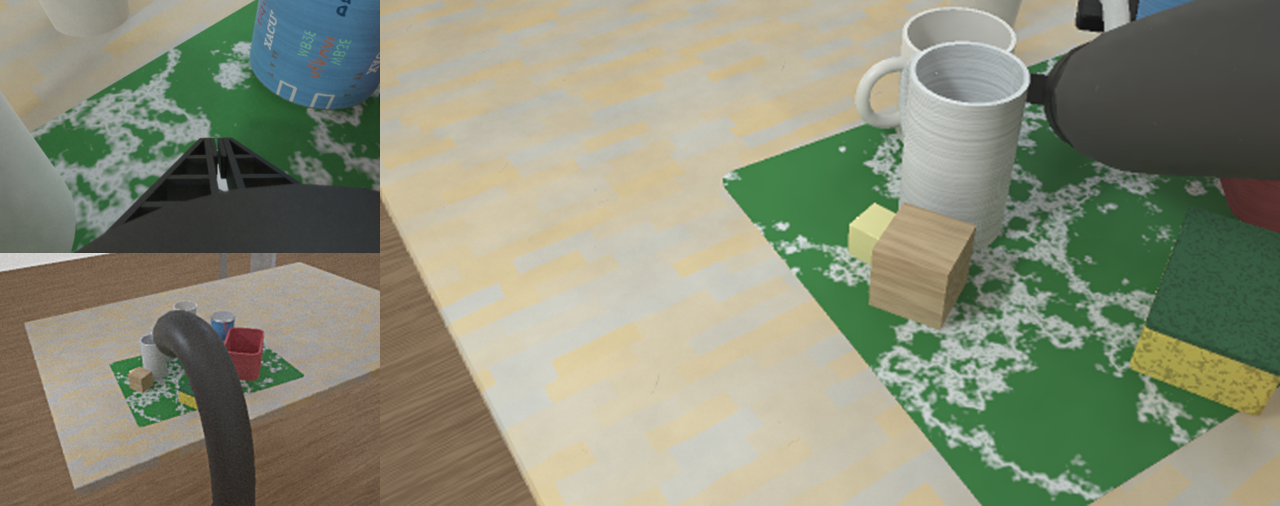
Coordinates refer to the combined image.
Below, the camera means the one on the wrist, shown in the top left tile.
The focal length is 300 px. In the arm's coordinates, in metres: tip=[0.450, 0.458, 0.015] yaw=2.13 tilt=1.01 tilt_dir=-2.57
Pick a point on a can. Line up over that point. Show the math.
Can: pixel (329, 21)
Going straight down, the gripper lands at: (213, 178)
Offset right in the picture ≈ 0.047 m
Offset up in the picture ≈ 0.040 m
Picture right, in the arm's axes = (cos(yaw), sin(yaw)) = (cos(2.13), sin(2.13)) = (-0.531, 0.848)
Picture up, in the arm's axes = (-sin(yaw), cos(yaw)) = (-0.848, -0.531)
Move = offset right × picture right + offset up × picture up = 0.047 × (-0.531, 0.848) + 0.040 × (-0.848, -0.531) = (-0.059, 0.019) m
Target = tip + move = (0.450, 0.458) + (-0.059, 0.019) = (0.391, 0.477) m
Distance to move = √((-0.059)² + 0.019²) = 0.062 m
Already lined up (within 0.02 m)? 0.062 ≥ 0.02, so no
